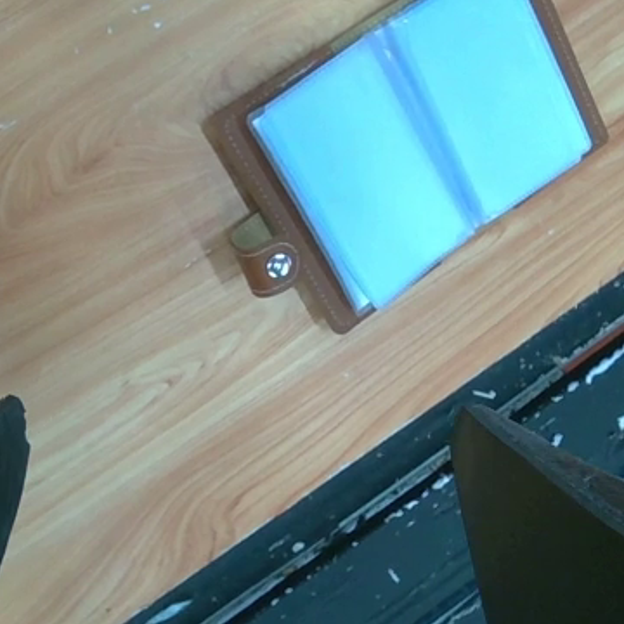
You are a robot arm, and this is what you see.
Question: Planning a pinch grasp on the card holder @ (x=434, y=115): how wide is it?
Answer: About 3.9 inches.

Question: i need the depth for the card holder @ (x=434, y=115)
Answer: The camera is 12.2 inches from the card holder @ (x=434, y=115).

